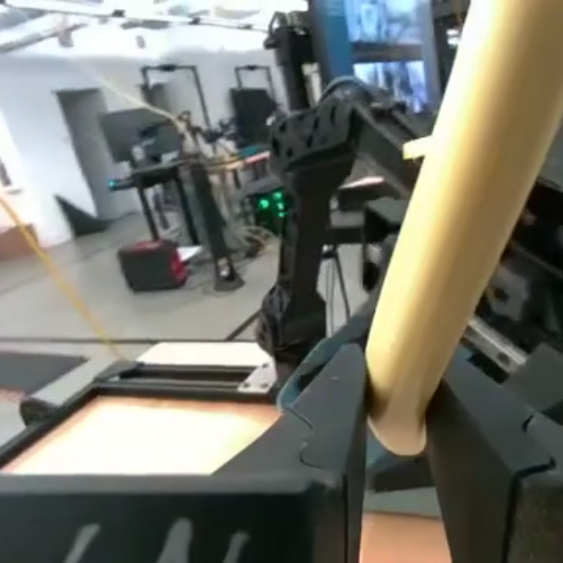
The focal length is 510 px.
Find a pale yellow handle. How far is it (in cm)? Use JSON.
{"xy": [526, 36], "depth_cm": 5.6}
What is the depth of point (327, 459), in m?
0.061
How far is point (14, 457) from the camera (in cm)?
70.0
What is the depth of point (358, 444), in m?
0.065
